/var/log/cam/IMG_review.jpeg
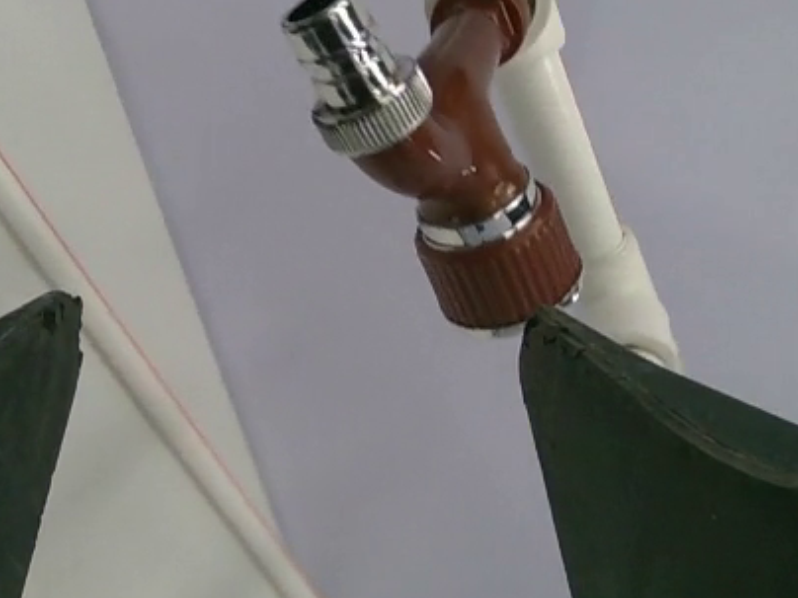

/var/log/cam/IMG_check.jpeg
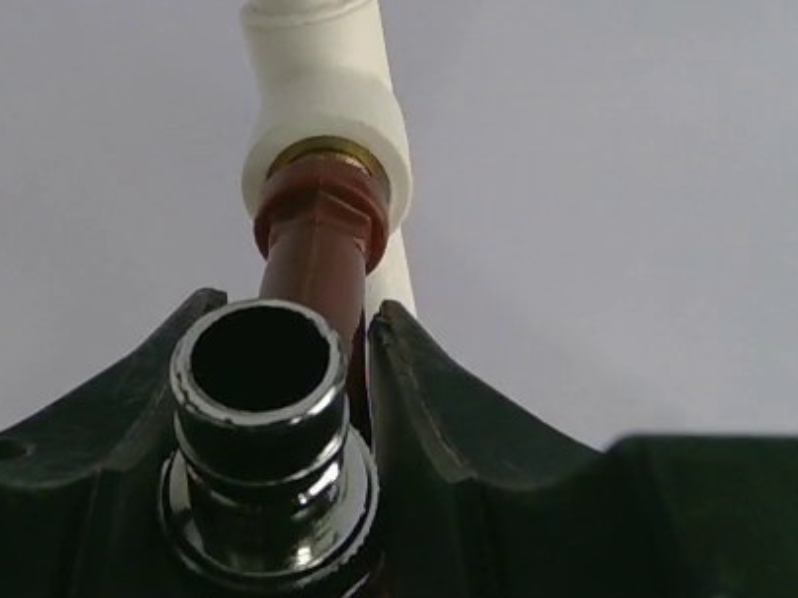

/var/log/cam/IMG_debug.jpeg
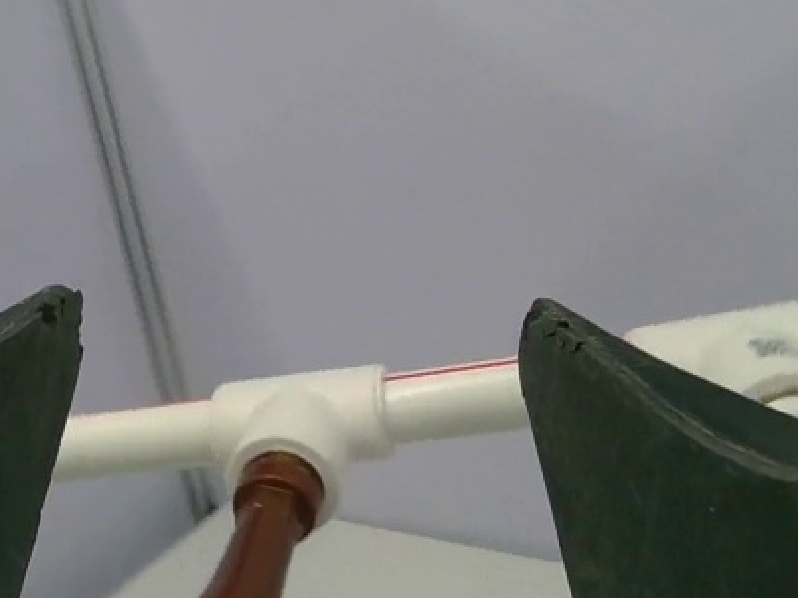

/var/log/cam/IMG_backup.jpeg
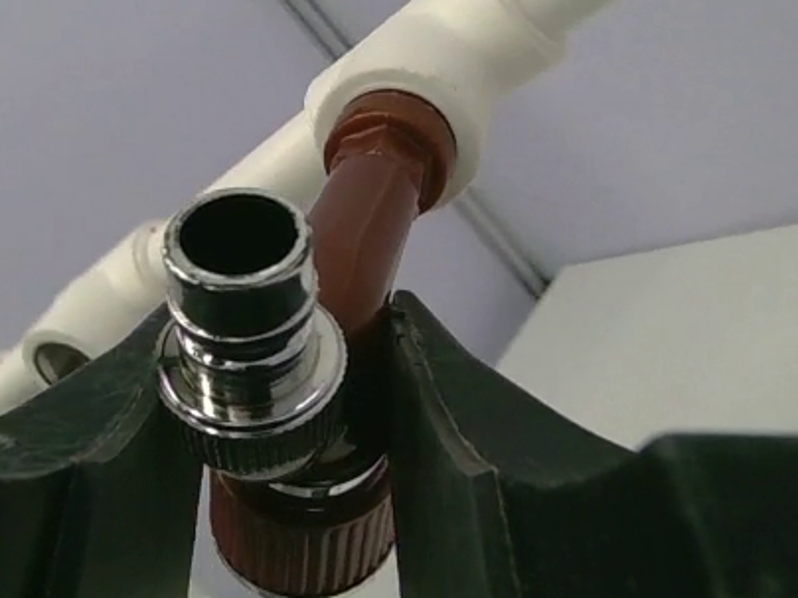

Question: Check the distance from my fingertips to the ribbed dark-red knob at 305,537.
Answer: roughly 50 mm

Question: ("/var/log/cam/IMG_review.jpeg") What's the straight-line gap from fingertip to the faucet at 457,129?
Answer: roughly 53 mm

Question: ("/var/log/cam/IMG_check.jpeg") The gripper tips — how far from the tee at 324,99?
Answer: roughly 45 mm

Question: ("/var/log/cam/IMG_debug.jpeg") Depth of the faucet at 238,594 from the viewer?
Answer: roughly 193 mm

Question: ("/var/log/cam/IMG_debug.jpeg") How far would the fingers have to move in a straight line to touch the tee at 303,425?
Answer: roughly 115 mm

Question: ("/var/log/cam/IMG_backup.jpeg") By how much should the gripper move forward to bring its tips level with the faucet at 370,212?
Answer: roughly 6 mm

